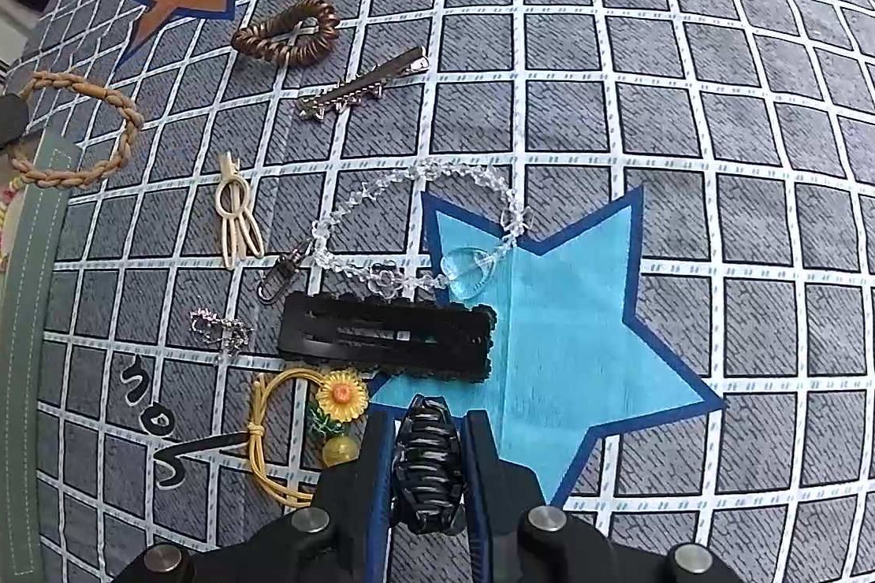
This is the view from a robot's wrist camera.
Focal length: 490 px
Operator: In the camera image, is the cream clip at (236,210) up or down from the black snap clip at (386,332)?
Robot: up
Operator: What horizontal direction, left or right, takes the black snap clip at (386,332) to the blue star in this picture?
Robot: right
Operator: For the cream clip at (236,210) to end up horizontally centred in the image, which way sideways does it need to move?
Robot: right
